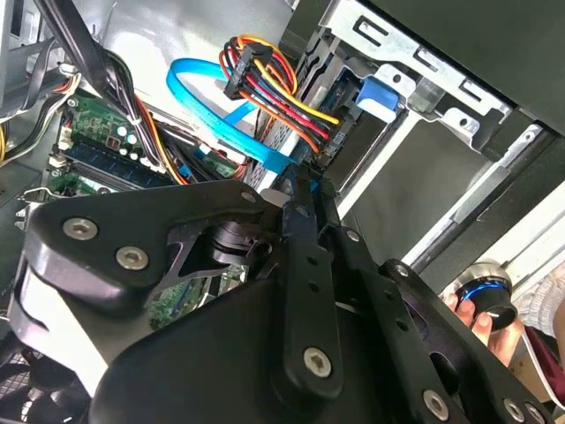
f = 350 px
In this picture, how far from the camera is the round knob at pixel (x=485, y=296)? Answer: 38.0 centimetres
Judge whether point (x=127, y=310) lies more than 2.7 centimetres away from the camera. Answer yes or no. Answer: yes
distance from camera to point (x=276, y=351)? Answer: 6.5 centimetres
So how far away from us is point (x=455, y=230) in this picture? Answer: 16.1 centimetres
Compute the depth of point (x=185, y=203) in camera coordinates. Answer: 9.3 centimetres
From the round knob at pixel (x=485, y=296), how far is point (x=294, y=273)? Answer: 37.9 centimetres
